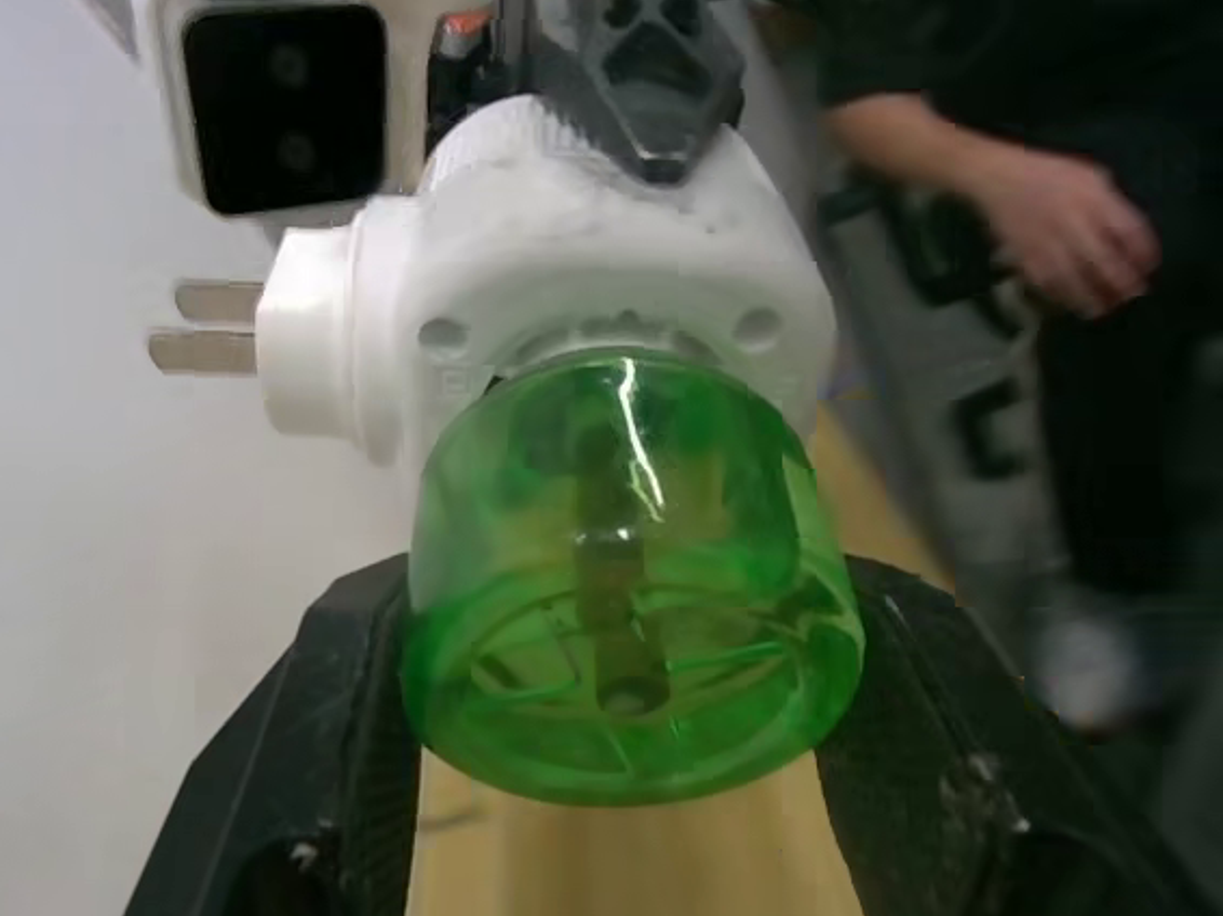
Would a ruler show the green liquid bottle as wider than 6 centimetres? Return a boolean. False
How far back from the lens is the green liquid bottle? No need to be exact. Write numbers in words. Seven centimetres.
